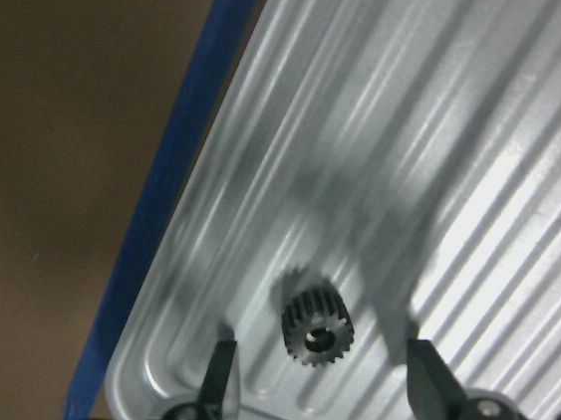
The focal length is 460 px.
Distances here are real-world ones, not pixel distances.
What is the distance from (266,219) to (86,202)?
2.11 inches

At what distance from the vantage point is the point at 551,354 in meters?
0.157

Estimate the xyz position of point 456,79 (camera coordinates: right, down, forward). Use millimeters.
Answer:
(48, -36, 124)

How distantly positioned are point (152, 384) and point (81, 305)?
3.7cm

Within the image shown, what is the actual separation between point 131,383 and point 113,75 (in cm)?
9.8

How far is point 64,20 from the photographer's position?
0.120 metres

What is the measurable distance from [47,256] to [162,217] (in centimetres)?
3.9

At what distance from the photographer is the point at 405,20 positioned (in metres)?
0.119

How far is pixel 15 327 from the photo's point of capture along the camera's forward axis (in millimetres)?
155

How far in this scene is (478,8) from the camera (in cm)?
11.7

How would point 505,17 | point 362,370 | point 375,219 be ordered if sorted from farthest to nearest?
point 362,370, point 375,219, point 505,17

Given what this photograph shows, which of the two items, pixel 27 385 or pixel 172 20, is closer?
pixel 172 20

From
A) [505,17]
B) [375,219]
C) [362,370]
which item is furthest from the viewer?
[362,370]

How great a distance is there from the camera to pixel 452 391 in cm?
12.2

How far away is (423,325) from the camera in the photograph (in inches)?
6.01

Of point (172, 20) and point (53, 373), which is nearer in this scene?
point (172, 20)

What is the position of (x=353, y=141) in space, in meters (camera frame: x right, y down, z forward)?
(0.021, -0.019, 0.130)

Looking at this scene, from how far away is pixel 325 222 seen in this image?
0.139m

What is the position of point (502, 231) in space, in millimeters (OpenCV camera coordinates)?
(68, 7, 140)

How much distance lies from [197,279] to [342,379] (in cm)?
6.2

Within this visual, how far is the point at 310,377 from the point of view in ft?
0.527

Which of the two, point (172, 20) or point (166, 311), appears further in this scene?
point (166, 311)

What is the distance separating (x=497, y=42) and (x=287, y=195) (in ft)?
0.230
